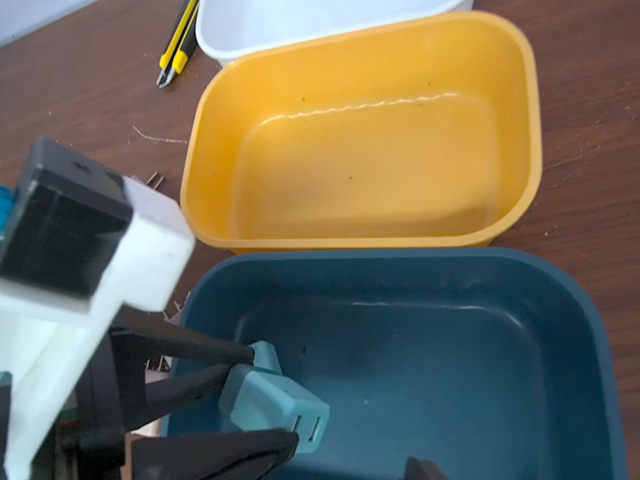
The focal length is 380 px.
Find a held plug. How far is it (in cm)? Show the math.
Position in the image: (272, 405)
Edges: (233, 371), (322, 435)
Apparent span = sqrt((322 - 233)**2 + (435 - 371)**2) = 110 px
Actual span ~ 5.6 cm
Distance from the camera = focal length * actual span / apparent span = 380 * 5.6 / 110 = 19.3 cm
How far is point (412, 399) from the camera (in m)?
0.262
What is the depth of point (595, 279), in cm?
25.0
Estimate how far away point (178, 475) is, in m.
0.141
